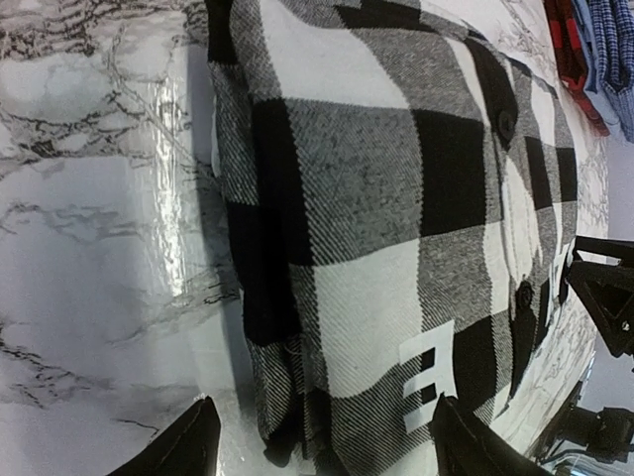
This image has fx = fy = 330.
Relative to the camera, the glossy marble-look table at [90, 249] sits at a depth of 82mm.
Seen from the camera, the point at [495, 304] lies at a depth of 117mm.
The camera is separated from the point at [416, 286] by 95mm.
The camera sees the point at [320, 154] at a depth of 77mm.
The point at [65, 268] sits 78mm from the camera.
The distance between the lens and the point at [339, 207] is 80mm.
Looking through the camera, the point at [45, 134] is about 71mm away.
